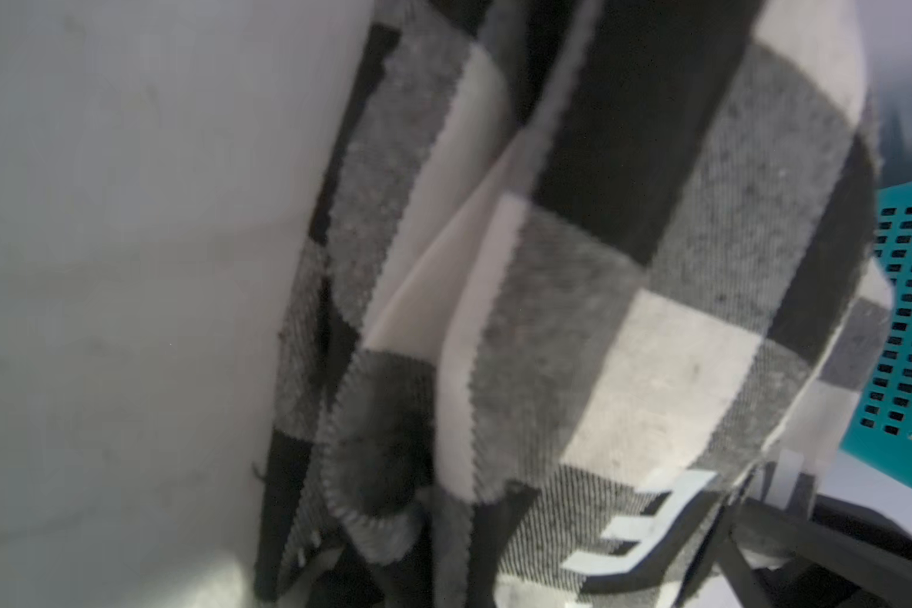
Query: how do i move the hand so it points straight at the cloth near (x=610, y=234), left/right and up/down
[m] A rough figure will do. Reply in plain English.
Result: 0.02 meters to the right and 0.08 meters up in the tool frame.
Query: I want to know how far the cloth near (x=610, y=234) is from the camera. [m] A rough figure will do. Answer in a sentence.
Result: The depth is 0.06 meters.
